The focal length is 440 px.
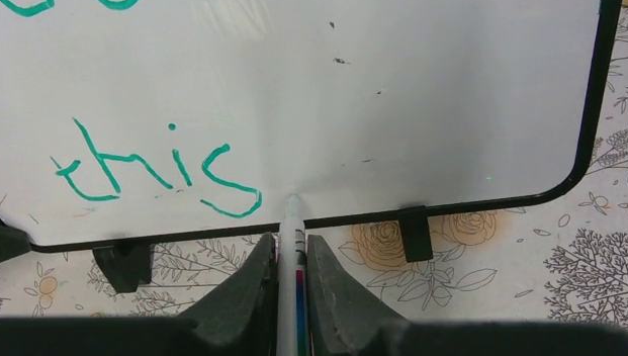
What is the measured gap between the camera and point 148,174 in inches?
8.04

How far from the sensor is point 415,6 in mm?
149

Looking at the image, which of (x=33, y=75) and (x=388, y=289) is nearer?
(x=33, y=75)

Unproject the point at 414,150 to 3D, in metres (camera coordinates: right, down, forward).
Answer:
(0.041, -0.011, 0.184)

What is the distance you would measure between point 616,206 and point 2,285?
14.06 inches

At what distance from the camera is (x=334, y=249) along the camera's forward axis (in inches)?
9.34

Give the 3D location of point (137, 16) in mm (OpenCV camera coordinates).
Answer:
(-65, -59, 158)

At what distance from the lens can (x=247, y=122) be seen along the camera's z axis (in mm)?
182

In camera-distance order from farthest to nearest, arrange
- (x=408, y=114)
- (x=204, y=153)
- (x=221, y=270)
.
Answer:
(x=221, y=270)
(x=204, y=153)
(x=408, y=114)

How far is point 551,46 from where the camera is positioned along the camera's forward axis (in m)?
0.153

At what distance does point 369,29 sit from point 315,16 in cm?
2.0

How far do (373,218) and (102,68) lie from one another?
0.441 feet

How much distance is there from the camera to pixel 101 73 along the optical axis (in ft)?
0.569

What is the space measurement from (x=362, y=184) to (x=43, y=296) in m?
0.213

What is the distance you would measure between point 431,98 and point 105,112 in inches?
5.32

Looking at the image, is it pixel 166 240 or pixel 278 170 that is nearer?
pixel 278 170

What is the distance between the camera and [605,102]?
23.3 cm

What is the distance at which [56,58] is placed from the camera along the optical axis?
17.1 cm

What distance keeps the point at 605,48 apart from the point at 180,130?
0.530 ft

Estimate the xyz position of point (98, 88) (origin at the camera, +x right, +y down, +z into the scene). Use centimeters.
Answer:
(-8.9, -3.7, 17.8)

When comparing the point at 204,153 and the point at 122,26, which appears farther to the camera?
the point at 204,153

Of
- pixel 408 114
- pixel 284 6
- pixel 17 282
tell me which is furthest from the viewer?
pixel 17 282

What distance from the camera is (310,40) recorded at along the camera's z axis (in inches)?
6.25
